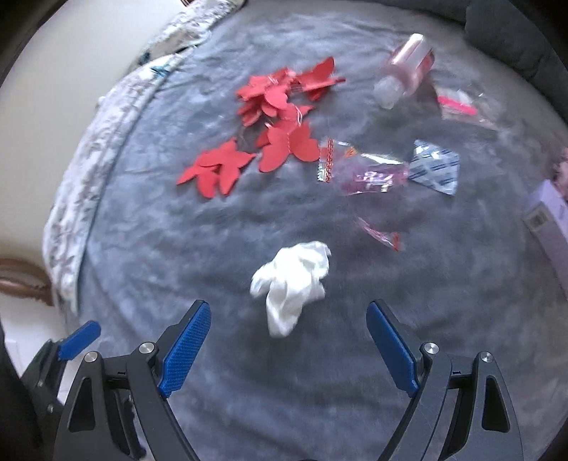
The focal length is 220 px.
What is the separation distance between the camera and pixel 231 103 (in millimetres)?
251

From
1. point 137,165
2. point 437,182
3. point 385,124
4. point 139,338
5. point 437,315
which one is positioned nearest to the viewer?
point 437,315

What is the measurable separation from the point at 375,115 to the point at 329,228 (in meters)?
0.122

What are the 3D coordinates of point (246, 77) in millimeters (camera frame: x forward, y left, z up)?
(264, 56, 228)

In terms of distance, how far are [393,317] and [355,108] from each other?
188 millimetres

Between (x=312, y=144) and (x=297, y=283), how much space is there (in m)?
0.120

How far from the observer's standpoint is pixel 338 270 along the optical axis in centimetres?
14.7

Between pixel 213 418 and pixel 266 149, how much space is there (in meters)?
0.258

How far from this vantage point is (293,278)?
13.4 cm

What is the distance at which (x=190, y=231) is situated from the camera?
204 mm

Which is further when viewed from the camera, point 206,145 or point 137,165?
point 137,165

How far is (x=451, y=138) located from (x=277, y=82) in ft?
0.634

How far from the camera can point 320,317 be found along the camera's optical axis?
0.142m

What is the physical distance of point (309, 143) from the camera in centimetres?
18.3

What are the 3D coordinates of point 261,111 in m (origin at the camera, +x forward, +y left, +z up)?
(0.211, 0.024, 0.129)

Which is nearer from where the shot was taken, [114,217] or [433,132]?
[433,132]

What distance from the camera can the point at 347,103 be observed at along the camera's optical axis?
18.8 cm

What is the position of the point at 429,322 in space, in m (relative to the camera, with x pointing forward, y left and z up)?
(0.116, -0.100, -0.062)

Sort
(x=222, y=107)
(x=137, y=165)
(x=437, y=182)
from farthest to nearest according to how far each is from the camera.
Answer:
(x=137, y=165)
(x=222, y=107)
(x=437, y=182)

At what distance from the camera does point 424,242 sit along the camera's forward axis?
13.2 centimetres

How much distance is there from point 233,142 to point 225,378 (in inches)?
9.02

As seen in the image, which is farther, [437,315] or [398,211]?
[398,211]

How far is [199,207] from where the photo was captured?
0.682 feet
